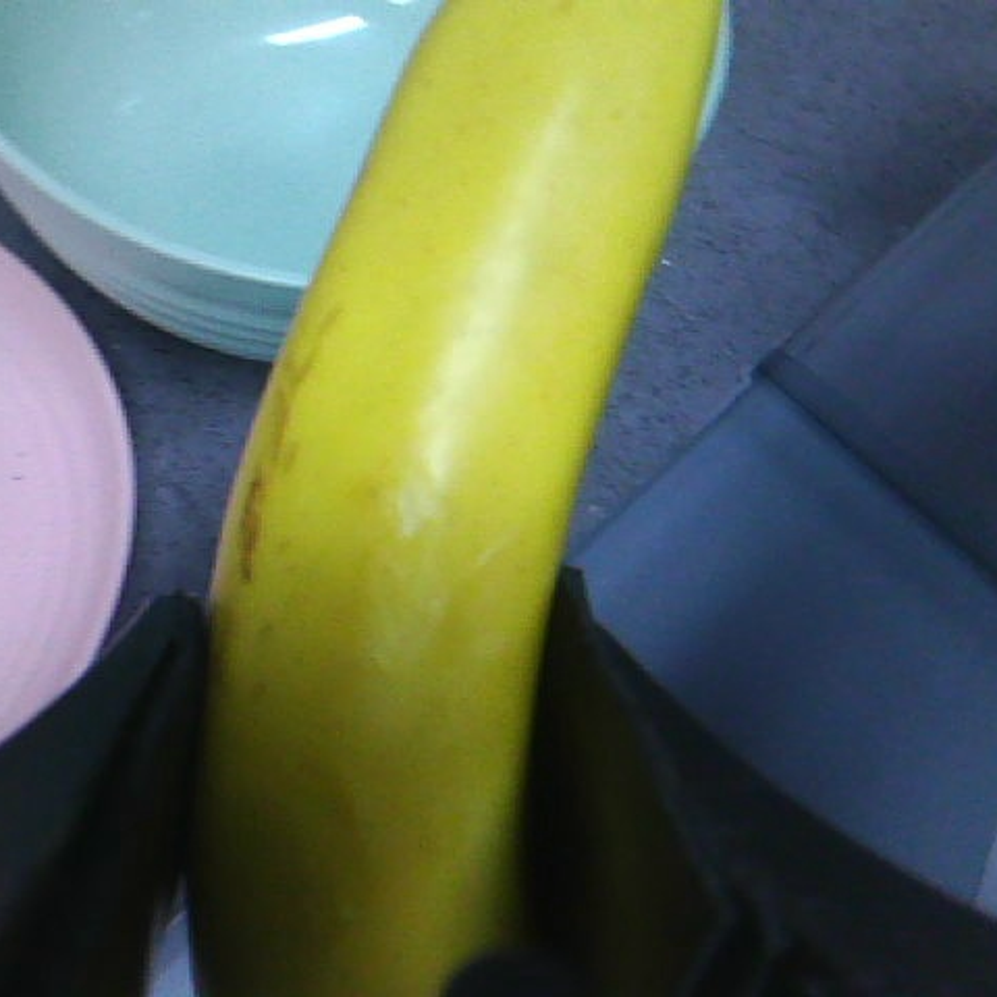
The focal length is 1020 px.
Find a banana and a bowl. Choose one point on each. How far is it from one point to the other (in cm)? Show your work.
Banana: pixel (401, 499), depth ≈ 10.4 cm
Bowl: pixel (181, 144), depth ≈ 32.1 cm
Difference in the image plane ≈ 12.1 cm
Depth difference = 32.1 - 10.4 = 21.7 cm
Straight-line distance = √(difference in the image plane² + depth difference²) = √(12.1² + 21.7²) = 24.8 cm
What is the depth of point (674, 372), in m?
0.326
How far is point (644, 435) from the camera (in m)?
0.314
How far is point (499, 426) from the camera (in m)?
0.107
